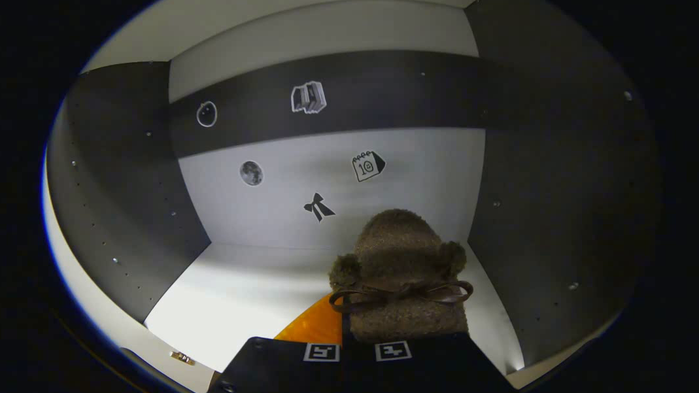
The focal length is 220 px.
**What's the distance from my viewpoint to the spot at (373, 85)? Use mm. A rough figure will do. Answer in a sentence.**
It's roughly 222mm from the lens.

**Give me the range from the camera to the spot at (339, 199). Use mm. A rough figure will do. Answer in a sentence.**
It's roughly 296mm from the lens.

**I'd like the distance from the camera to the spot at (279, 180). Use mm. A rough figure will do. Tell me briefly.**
About 290mm from the camera.

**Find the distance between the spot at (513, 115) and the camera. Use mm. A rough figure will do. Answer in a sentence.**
The spot at (513, 115) sits about 153mm away.

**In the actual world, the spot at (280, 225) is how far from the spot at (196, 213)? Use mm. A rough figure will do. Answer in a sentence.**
They're about 192mm apart.

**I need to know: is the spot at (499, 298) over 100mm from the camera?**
Yes

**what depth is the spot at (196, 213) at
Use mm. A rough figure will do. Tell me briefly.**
Somewhere near 335mm.

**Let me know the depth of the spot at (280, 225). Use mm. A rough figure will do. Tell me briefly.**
Roughly 327mm from the viewpoint.

